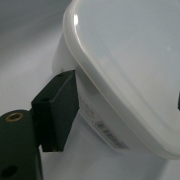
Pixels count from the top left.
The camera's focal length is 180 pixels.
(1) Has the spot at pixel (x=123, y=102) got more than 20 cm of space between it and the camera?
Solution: no
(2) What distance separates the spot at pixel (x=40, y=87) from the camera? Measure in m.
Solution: It's 0.150 m away.
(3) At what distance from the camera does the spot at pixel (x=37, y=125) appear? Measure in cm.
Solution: I'd estimate 7.5 cm.
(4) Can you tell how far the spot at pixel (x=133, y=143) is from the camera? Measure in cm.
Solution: 11.6 cm from the camera.
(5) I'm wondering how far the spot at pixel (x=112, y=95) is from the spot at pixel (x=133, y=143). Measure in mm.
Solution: About 41 mm.
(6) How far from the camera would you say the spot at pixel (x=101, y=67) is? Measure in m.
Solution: 0.100 m from the camera.
